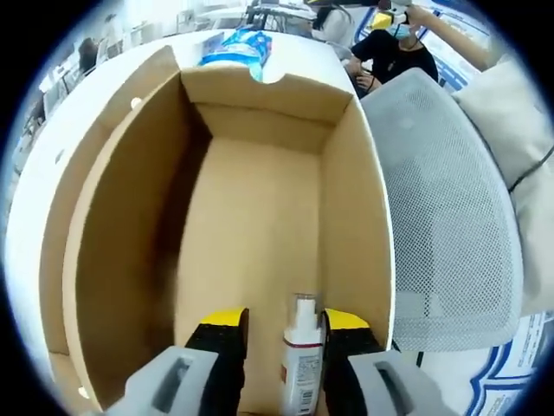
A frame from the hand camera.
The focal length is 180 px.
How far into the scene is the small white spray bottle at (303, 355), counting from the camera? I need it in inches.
4.2in
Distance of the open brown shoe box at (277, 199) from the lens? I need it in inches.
6.7in
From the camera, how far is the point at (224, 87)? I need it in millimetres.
114mm
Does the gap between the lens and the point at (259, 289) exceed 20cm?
No
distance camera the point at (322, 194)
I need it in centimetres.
17.7cm
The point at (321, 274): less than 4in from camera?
No
